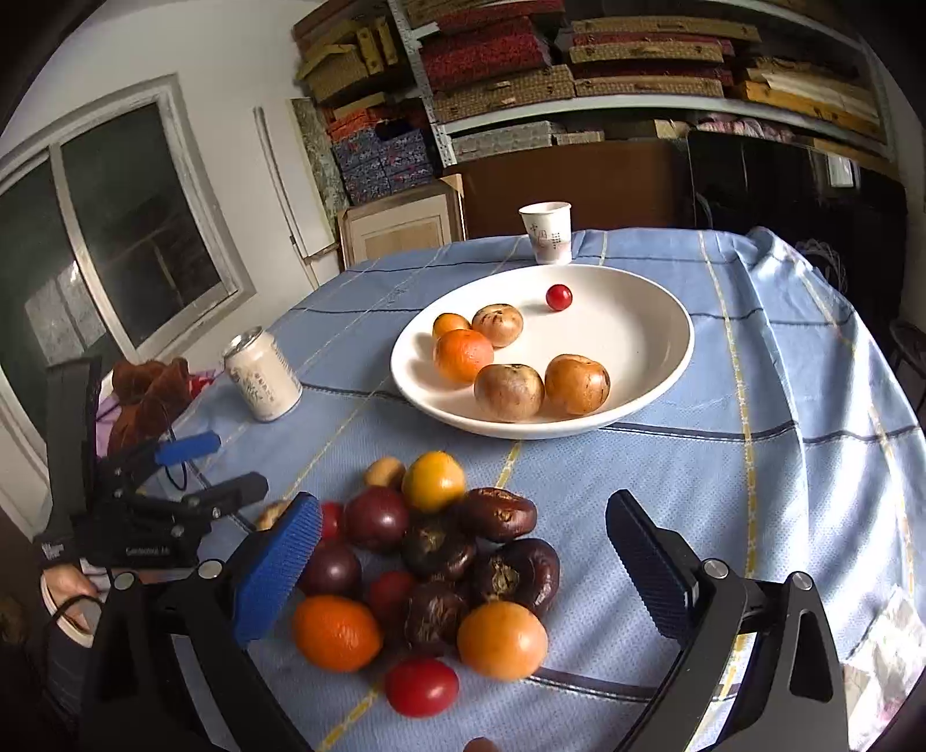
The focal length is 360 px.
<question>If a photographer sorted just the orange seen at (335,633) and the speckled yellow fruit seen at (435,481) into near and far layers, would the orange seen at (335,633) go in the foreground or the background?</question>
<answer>The foreground.</answer>
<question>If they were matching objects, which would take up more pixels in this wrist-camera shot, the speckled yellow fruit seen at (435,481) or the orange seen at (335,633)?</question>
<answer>The orange.</answer>
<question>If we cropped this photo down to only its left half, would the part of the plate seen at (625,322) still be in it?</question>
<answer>No.</answer>
